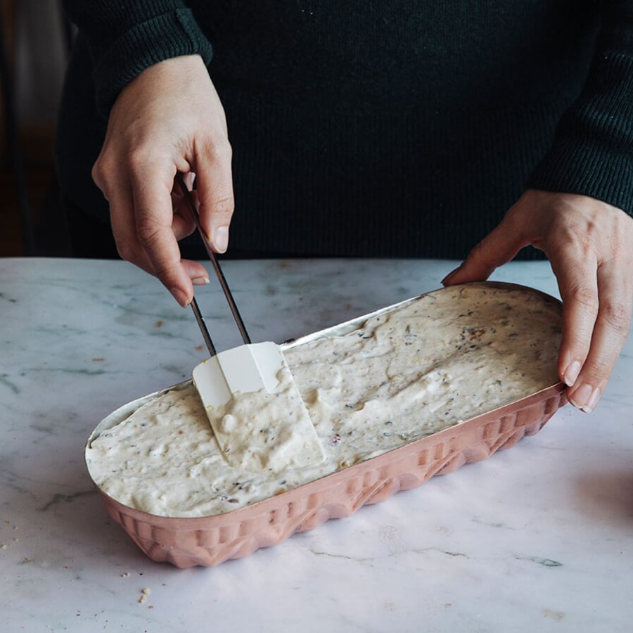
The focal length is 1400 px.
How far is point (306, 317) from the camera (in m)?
1.069
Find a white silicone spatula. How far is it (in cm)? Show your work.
Position in the image: (252, 394)
Opposite edges: (178, 178), (283, 468)
Apparent size = √((283 - 178)² + (468 - 178)²) = 308 px
Actual size ≈ 19.3 cm
Distance from the camera = focal length × actual size / apparent size = 1400 × 19.3 / 308 = 87.7 cm
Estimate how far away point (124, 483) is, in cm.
83.8
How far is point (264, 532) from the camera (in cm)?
84.5
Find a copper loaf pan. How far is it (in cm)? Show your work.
Position in the image: (331, 486)
Opposite edges: (134, 539), (563, 401)
Apparent size = √((563 - 134)² + (539 - 401)²) = 451 px
Actual size ≈ 27.5 cm
Distance from the camera = focal length × actual size / apparent size = 1400 × 27.5 / 451 = 85.4 cm
